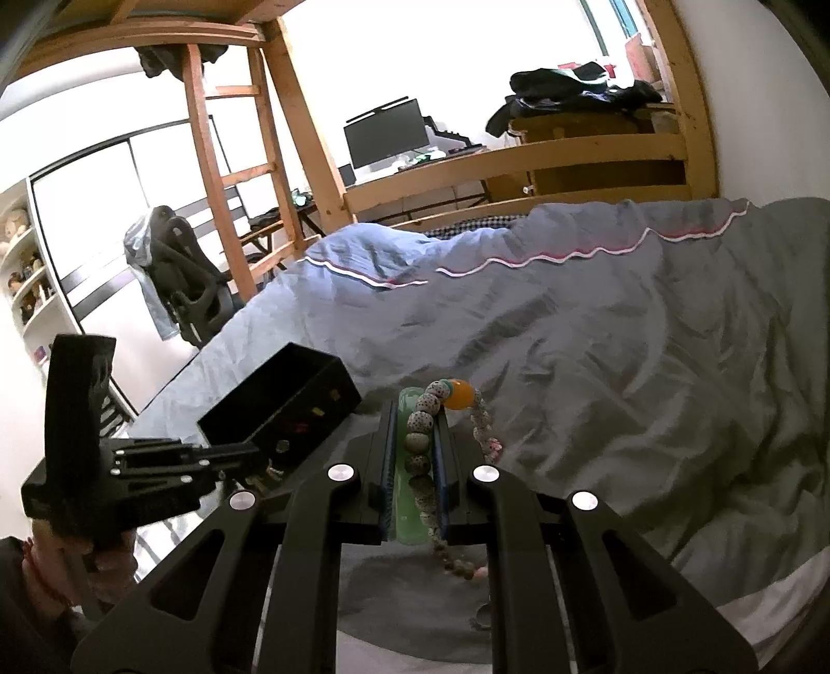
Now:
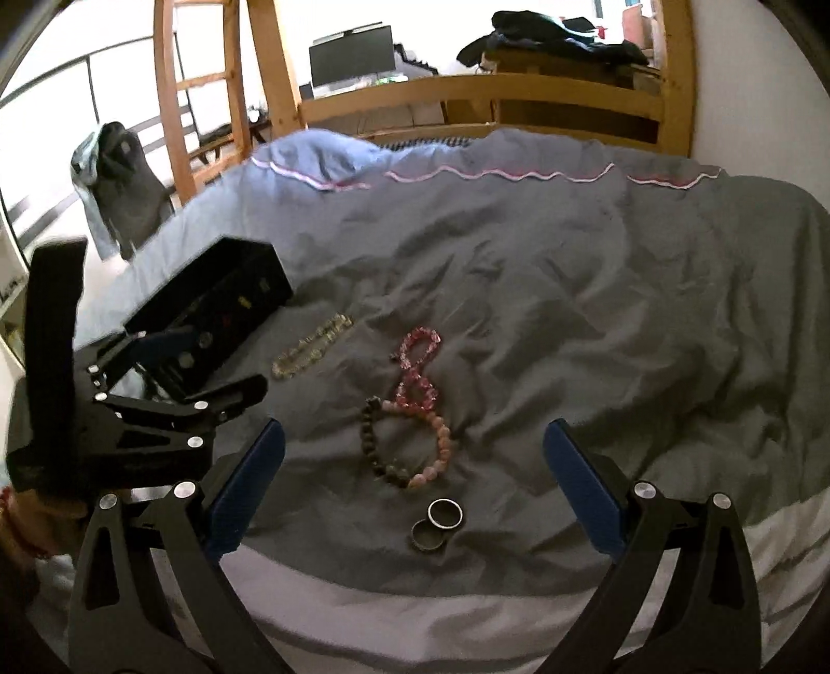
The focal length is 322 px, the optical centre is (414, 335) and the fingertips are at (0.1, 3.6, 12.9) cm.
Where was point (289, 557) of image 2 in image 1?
[366, 634]
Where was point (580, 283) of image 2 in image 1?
[626, 377]
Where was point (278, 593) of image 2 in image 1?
[354, 663]
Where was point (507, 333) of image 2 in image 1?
[560, 438]
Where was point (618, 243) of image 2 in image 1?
[660, 324]
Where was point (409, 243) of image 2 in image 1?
[468, 350]
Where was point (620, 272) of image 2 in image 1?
[662, 360]
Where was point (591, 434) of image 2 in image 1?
[633, 522]
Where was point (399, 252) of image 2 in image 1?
[459, 361]
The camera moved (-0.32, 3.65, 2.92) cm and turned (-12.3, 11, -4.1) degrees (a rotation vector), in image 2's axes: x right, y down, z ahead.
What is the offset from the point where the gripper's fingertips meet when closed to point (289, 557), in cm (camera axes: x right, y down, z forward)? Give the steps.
Same point in image 1: (366, 634)
Lens distortion: too large to triangulate
Depth ≈ 14.6 cm
Right of the camera ≈ -7.4 cm
Down from the camera ≈ 13.2 cm
From the fingertips = (right, down, depth) − fingertips = (-7.4, 13.2, 14.6) − (0.1, 3.6, 12.9) = (-7.5, 9.6, 1.7) cm
Would closing now pinch that exact spot? no
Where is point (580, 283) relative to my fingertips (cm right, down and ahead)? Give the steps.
Same point in image 1: (626, 377)
Lens distortion: too large to triangulate
Depth ≈ 23.5 cm
Right of the camera ≈ 13.5 cm
Down from the camera ≈ -4.2 cm
From the fingertips = (right, down, depth) − fingertips = (13.5, -4.2, 23.5) − (0.1, 3.6, 12.9) = (13.4, -7.8, 10.6) cm
Would closing now pinch that exact spot? no
